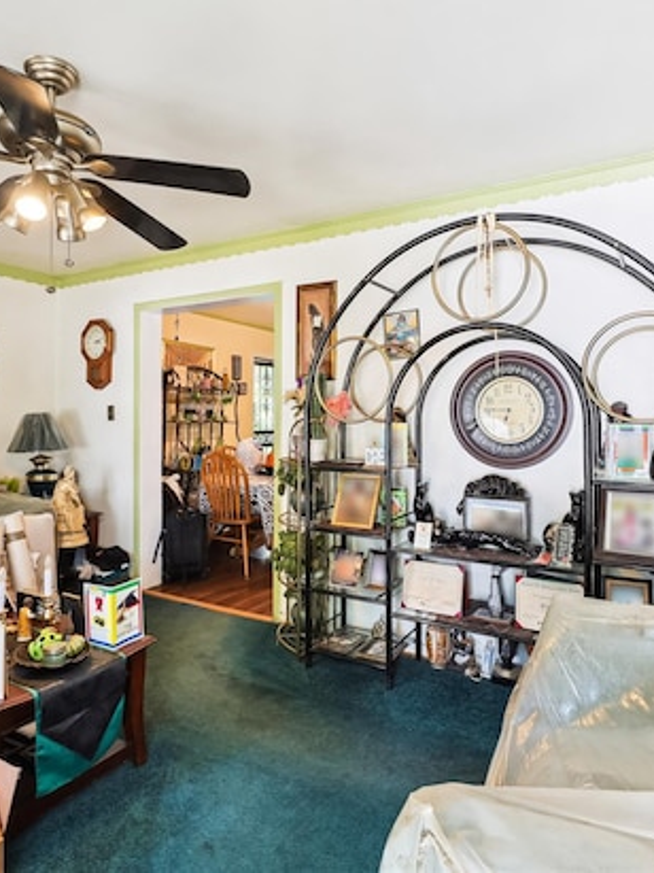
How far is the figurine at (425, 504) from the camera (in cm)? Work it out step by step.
Endpoints: (418, 483), (426, 522)
Actual size ~ 20.5 cm
Size in the image = sqrt((426 - 418)**2 + (522 - 483)**2) = 40 px
Focal length ~ 570 px
Distance = focal length * actual size / size in the image = 570 * 20.5 / 40 = 292.1 cm
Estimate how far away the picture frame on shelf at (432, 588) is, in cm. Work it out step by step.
Endpoints: (401, 588), (465, 588)
Actual size ~ 31.0 cm
Size in the image = 465 - 401 = 64 px
Distance = focal length * actual size / size in the image = 570 * 31.0 / 64 = 276.1 cm
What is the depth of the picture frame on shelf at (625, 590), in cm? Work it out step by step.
Endpoints: (604, 588), (651, 593)
Actual size ~ 20.1 cm
Size in the image = sqrt((651 - 604)**2 + (593 - 588)**2) = 47 px
Distance = focal length * actual size / size in the image = 570 * 20.1 / 47 = 243.8 cm
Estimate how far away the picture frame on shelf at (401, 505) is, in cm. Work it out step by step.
Endpoints: (400, 487), (400, 527)
Actual size ~ 21.0 cm
Size in the image = 527 - 487 = 40 px
Distance = focal length * actual size / size in the image = 570 * 21.0 / 40 = 299.2 cm
